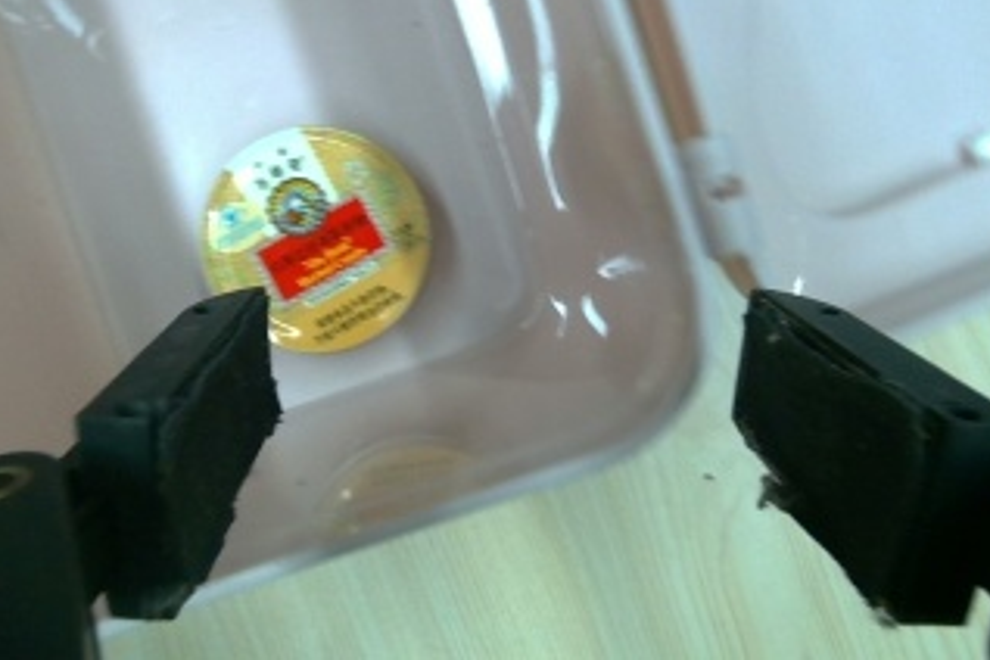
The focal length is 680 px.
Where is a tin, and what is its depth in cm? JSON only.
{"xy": [319, 241], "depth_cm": 20.8}
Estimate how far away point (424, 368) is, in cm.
23.5
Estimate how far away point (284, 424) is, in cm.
23.3
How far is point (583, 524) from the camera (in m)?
0.24
